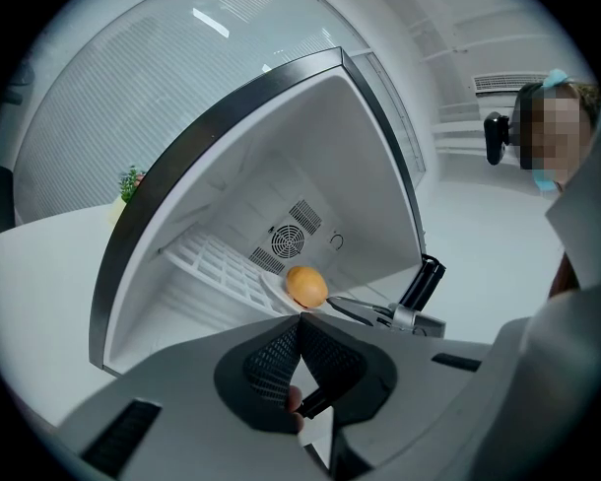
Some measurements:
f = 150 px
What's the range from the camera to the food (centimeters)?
approximately 25 centimetres
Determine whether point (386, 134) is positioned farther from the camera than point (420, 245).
no
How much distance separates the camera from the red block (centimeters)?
not in frame
